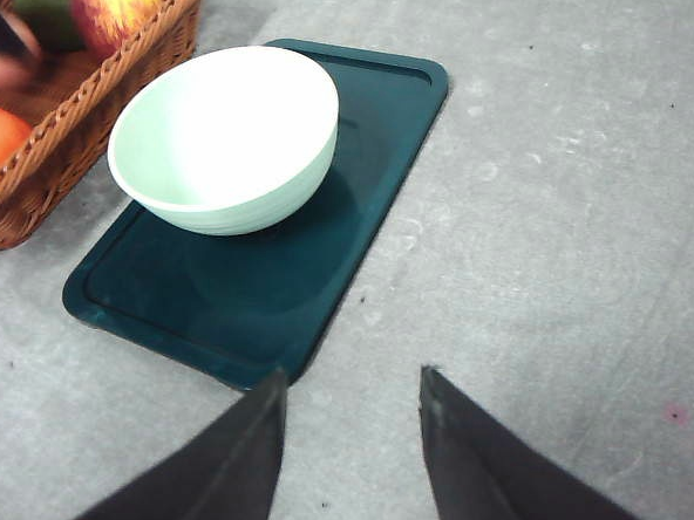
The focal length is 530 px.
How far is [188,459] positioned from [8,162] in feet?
0.93

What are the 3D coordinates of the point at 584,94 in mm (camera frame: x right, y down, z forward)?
(160, -112, 357)

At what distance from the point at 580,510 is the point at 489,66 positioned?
1.210 feet

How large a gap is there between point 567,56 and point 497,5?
0.273ft

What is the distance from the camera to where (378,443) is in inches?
9.91

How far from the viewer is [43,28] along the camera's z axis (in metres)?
0.43

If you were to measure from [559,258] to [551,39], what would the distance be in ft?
0.64

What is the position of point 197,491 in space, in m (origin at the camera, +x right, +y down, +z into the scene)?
(-0.021, 0.032, 0.075)

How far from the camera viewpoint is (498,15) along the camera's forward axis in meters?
0.42

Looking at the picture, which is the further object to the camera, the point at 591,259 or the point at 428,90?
the point at 428,90

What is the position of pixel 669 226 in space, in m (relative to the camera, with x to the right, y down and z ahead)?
(0.178, -0.018, 0.292)

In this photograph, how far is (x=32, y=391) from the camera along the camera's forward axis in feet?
0.96

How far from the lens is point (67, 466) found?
0.27 metres

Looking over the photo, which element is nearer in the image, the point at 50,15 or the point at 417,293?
the point at 417,293

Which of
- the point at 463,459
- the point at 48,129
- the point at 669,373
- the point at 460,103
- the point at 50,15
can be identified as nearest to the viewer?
the point at 463,459

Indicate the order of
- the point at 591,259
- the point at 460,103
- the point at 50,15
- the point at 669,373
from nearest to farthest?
the point at 669,373 < the point at 591,259 < the point at 460,103 < the point at 50,15

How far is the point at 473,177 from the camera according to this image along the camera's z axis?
33.2cm

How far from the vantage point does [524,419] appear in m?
0.25

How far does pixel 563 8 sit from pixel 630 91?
103 mm

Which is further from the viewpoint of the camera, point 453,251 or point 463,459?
point 453,251

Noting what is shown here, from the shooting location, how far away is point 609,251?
289 millimetres

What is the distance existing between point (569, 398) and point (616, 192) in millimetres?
131

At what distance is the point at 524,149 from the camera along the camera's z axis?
1.108 ft
